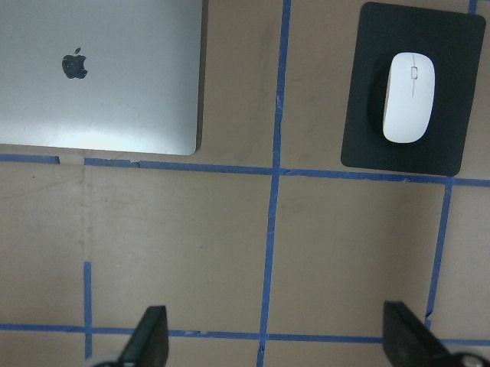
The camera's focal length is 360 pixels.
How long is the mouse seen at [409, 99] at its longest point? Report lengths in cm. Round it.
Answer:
11
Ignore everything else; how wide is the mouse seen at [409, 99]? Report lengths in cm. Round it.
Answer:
6
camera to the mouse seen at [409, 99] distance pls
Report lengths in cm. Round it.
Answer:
44
